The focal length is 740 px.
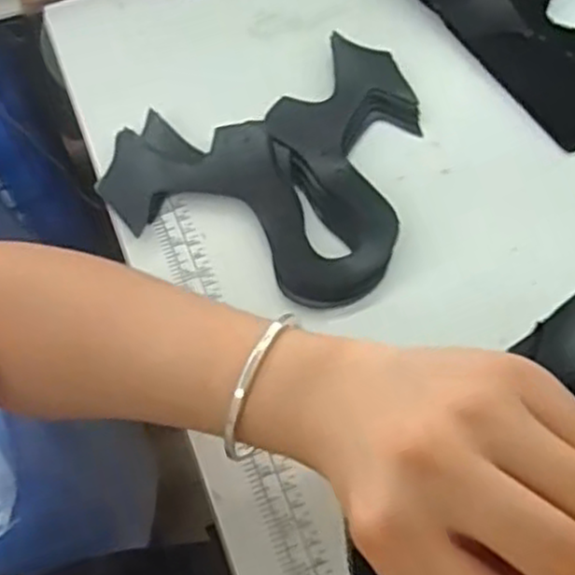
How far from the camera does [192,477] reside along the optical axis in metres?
1.309

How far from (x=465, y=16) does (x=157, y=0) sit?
0.246 meters

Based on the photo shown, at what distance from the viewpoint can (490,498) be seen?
0.665 feet

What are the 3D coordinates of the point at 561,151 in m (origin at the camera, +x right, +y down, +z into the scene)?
(0.187, -0.093, 0.492)

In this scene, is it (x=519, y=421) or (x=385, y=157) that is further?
(x=385, y=157)

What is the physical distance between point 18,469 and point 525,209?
448 millimetres

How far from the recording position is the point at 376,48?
1.766 ft

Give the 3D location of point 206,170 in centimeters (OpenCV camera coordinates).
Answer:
(-5.3, -7.9, 49.5)

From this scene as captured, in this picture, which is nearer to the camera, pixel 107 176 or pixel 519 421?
pixel 519 421

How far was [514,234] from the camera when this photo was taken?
463mm

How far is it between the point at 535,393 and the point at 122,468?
54.2 cm

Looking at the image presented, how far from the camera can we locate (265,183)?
0.488 metres

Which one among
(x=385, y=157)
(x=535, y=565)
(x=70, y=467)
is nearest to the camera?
(x=535, y=565)

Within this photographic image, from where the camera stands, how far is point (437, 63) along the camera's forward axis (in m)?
0.530

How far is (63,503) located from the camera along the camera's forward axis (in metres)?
0.643

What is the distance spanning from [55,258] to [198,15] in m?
0.285

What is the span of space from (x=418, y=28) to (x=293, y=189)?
172 millimetres

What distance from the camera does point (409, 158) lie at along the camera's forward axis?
1.631ft

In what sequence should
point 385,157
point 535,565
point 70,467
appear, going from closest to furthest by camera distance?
point 535,565, point 385,157, point 70,467

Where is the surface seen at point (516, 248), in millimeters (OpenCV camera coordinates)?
(145, -25, 460)

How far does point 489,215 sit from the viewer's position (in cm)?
47.3

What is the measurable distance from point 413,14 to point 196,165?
0.208 meters
